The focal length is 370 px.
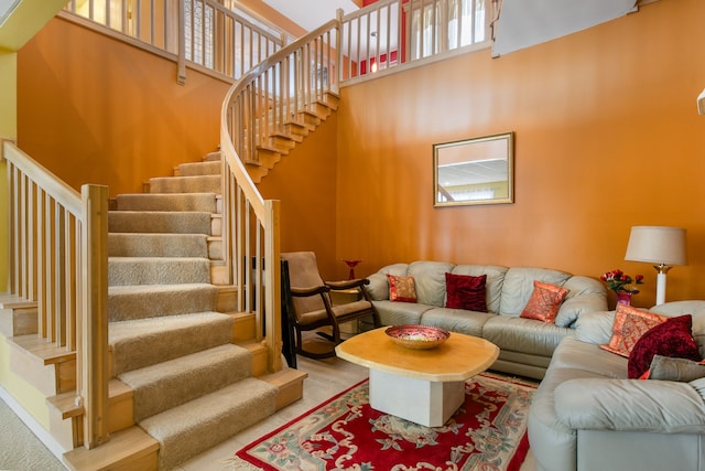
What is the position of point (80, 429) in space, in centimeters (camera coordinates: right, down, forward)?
(-128, 92, 174)

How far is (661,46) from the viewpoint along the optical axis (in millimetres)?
3109

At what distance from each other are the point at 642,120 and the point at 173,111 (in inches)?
185

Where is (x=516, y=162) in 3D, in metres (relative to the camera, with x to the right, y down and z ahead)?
(1.69, -0.75, 3.79)

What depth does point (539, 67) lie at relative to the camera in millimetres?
3664

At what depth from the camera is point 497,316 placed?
339 cm

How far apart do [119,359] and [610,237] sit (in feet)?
12.8

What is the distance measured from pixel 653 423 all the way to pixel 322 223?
155 inches

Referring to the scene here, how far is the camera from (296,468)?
1838 millimetres

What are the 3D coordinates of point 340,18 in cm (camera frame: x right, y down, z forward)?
(-16, -297, 503)

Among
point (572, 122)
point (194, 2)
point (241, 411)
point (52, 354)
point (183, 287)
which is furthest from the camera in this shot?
point (194, 2)

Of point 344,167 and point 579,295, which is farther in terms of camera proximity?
point 344,167

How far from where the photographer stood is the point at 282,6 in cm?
623

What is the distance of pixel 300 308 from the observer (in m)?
3.39

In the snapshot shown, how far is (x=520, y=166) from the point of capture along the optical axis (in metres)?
3.77

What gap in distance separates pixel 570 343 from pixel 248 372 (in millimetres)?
2202

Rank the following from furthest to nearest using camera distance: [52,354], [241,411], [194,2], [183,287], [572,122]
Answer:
[194,2] → [572,122] → [183,287] → [241,411] → [52,354]

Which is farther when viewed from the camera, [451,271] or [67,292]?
[451,271]

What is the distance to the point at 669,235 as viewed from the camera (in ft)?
8.68

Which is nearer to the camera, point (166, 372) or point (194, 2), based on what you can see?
point (166, 372)

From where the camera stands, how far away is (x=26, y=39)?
2457 mm

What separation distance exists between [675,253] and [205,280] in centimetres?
351

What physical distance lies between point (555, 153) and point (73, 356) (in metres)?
4.04
